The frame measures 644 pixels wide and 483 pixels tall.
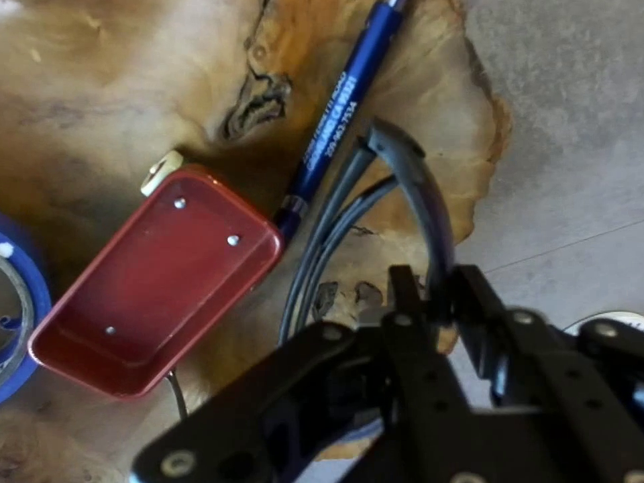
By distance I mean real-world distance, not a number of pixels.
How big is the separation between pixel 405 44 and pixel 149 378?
167mm

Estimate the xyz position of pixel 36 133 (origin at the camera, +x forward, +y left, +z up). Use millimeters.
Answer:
(197, 110, 42)

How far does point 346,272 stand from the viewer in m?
0.224

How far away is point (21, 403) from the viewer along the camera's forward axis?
0.227m

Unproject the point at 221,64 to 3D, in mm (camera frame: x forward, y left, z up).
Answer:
(172, 34, 61)

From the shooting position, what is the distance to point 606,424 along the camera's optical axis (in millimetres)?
80

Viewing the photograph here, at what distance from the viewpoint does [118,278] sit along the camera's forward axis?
199mm

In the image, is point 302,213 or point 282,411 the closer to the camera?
point 282,411

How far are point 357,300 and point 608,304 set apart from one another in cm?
17.6

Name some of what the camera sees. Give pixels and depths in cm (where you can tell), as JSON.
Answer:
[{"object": "glasses", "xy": [416, 181]}, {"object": "blue pen", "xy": [342, 108], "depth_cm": 18.9}]

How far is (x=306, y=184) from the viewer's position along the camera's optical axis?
0.682 ft

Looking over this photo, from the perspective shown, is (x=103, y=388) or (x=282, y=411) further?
(x=103, y=388)

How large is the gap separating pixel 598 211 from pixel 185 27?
0.745 feet

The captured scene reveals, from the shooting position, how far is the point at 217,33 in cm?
16.7

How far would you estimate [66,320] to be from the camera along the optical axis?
0.662 feet

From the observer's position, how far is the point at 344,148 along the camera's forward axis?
0.207 metres

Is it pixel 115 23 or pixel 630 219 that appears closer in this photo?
pixel 115 23

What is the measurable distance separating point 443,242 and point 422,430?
0.263 ft
